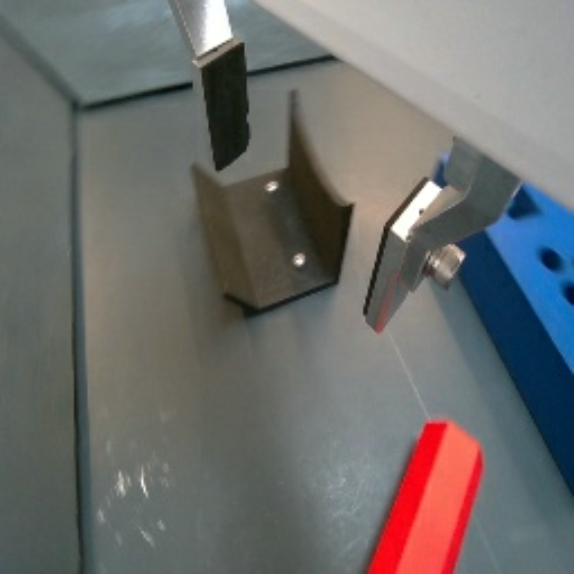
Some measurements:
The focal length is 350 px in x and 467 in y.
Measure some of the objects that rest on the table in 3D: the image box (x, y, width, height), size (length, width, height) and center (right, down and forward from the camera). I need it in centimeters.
1. dark metal bracket: [193, 92, 159, 220]; [11.8, 10.2, 6.0]; [-2.1, -4.9, 31.3] cm

